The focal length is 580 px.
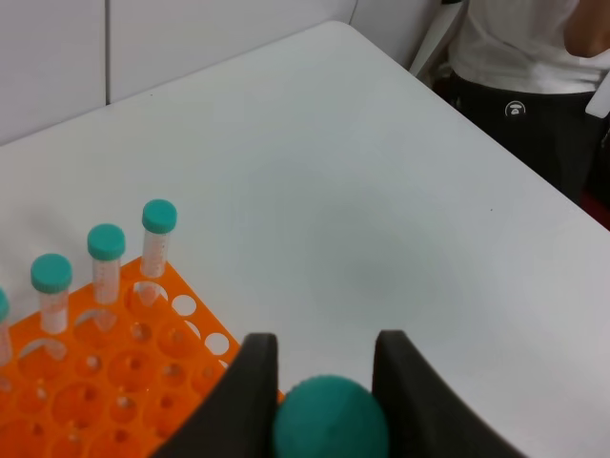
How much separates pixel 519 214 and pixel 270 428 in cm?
48.4

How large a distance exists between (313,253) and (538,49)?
1.442 ft

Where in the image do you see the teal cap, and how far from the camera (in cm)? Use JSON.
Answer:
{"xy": [330, 420], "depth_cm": 9.3}

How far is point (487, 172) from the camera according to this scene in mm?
569

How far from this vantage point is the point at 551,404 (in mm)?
416

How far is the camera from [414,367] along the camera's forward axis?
0.338ft

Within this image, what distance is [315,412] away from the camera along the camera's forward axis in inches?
3.69

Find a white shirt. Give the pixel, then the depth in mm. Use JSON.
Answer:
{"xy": [535, 57], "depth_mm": 711}

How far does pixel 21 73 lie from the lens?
402 millimetres

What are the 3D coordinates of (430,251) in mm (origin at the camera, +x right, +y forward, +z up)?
(100, 483, -17)

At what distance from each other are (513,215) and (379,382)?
18.29 inches

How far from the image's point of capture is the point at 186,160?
47.7cm

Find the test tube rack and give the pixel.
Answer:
(106,383)

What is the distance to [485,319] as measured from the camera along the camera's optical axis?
450 millimetres

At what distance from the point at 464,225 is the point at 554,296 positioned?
93mm

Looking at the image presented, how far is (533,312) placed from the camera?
46.7 centimetres

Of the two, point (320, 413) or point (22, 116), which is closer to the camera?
point (320, 413)

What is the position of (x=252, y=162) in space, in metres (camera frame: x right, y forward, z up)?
(-0.050, 0.495, 0.058)

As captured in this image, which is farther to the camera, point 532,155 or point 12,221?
point 532,155

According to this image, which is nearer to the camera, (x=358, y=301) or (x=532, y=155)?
(x=358, y=301)
